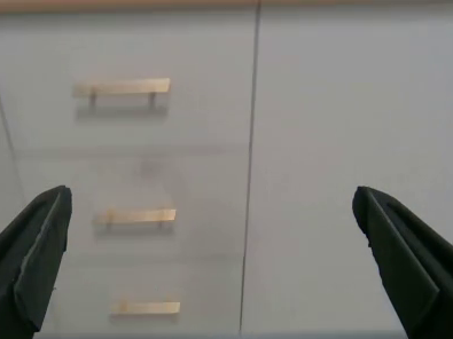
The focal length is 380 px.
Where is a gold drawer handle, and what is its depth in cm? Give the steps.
Position in the image: (126, 308)
Endpoints: (111, 308), (179, 308)
Size in pixels = 179 - 111 = 68 px
Physical size: about 15.2 cm
Distance = focal length * physical size / size in pixels = 380 * 15.2 / 68 = 84.9 cm
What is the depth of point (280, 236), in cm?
74.4
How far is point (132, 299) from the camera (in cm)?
82.4
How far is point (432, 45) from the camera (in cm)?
57.4
